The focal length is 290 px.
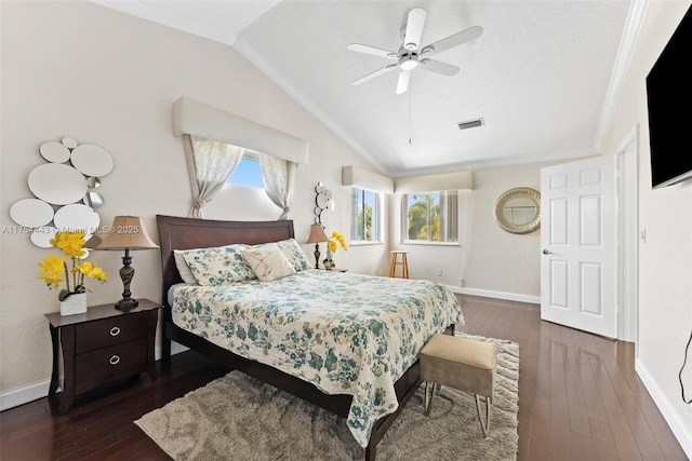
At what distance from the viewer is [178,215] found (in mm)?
2879

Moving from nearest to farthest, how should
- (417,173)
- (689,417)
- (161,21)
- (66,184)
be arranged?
(689,417), (66,184), (161,21), (417,173)

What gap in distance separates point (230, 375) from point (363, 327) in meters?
1.49

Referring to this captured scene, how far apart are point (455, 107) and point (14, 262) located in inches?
179

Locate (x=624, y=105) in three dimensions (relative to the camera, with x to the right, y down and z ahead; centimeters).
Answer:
(275, -124, 284)

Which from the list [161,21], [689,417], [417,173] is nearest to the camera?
[689,417]

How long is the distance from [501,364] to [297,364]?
191cm

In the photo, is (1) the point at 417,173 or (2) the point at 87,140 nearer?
(2) the point at 87,140

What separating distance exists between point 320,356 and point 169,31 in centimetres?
333

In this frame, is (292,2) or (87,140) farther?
(292,2)

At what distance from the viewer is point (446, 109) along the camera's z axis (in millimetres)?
3855

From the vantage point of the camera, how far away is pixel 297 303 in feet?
6.39

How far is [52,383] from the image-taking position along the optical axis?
6.70 ft

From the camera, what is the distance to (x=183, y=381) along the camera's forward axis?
227cm

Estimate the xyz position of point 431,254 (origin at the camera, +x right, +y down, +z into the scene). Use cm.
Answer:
(171, 47, 573)

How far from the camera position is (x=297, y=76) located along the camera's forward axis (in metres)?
3.74

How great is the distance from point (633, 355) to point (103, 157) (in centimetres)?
506

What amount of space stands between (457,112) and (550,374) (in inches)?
125

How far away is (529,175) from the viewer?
4727 millimetres

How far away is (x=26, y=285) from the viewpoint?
6.66ft

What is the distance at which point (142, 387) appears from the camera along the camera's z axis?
2180 millimetres

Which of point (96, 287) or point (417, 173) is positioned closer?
point (96, 287)

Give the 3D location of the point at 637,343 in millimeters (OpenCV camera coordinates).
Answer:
(2455, 956, 2422)
